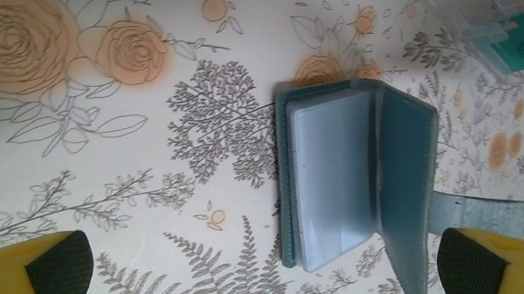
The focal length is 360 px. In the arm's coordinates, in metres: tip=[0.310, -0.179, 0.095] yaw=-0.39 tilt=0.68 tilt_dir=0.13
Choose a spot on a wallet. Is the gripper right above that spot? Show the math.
Wallet: at (356, 140)
Where the gripper would land: (158, 173)
Offset right in the picture ≈ 0.107 m
Offset up in the picture ≈ 0.004 m
Picture right, in the arm's axes = (cos(yaw), sin(yaw)) = (cos(-0.39), sin(-0.39)) = (0.925, -0.380)
Picture up, in the arm's axes = (-sin(yaw), cos(yaw)) = (0.380, 0.925)
Move = offset right × picture right + offset up × picture up = 0.107 × (0.925, -0.380) + 0.004 × (0.380, 0.925) = (0.100, -0.037) m
Target = tip + move = (0.310, -0.179) + (0.100, -0.037) = (0.410, -0.216) m
Distance to move = √(0.100² + (-0.037)²) = 0.107 m
Lined up (within 0.02 m)? 0.107 ≥ 0.02, so no
